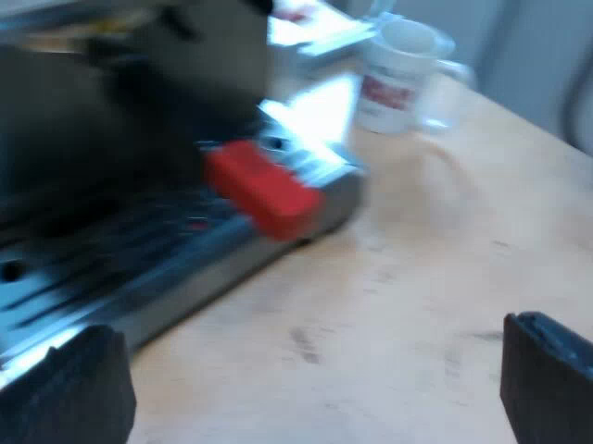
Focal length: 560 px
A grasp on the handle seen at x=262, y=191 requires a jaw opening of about 2.5 centimetres.
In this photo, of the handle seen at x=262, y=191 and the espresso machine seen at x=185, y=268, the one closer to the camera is the handle.
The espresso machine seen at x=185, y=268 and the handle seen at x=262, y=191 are 16.5 centimetres apart.
